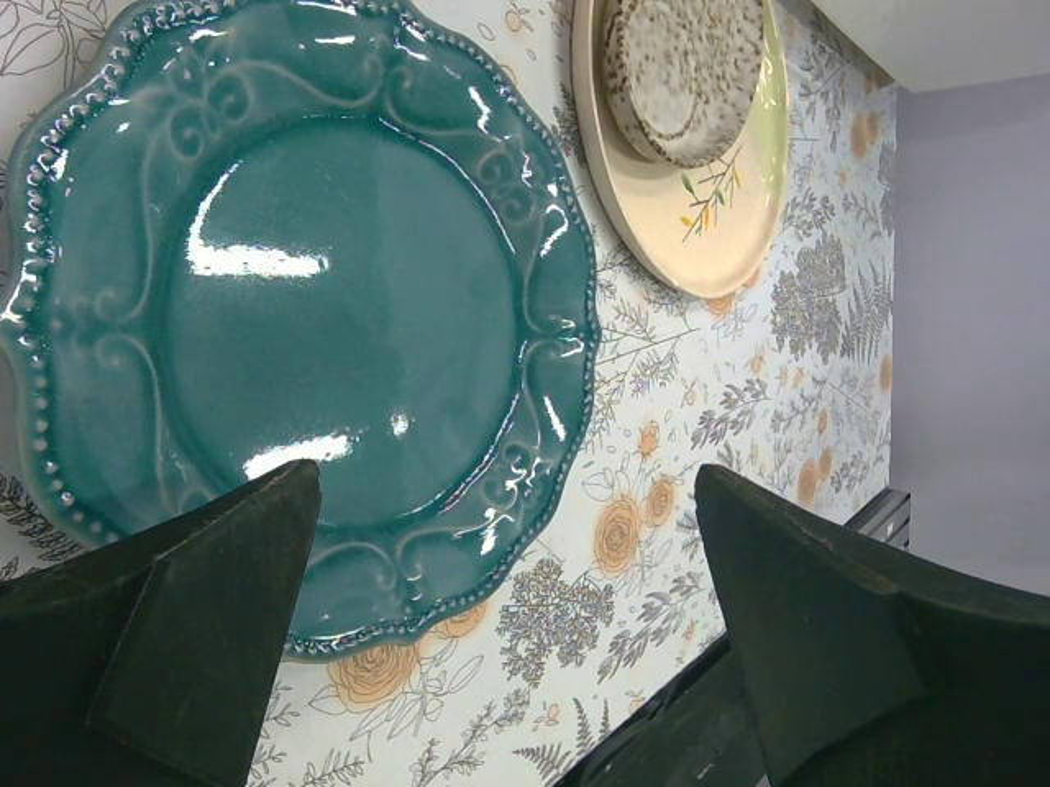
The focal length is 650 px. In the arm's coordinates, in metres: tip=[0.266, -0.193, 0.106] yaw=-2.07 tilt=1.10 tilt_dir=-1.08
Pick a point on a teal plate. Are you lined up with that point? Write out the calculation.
Teal plate: pixel (301, 233)
Spot straight below the gripper: (323, 449)
Error right in the image ≈ -0.009 m
Error up in the image ≈ 0.066 m
Image right, in the arm's axes = (cos(yaw), sin(yaw)) = (cos(-2.07), sin(-2.07)) = (-0.479, -0.878)
Image up, in the arm's axes = (-sin(yaw), cos(yaw)) = (0.878, -0.479)
Move = error right × image right + error up × image up = -0.009 × (-0.479, -0.878) + 0.066 × (0.878, -0.479) = (0.062, -0.024) m
New position = tip + move = (0.266, -0.193) + (0.062, -0.024) = (0.328, -0.217) m
Length of the move = √(0.062² + (-0.024)²) = 0.066 m
Lined up (within 0.02 m)? 0.066 ≥ 0.02, so no
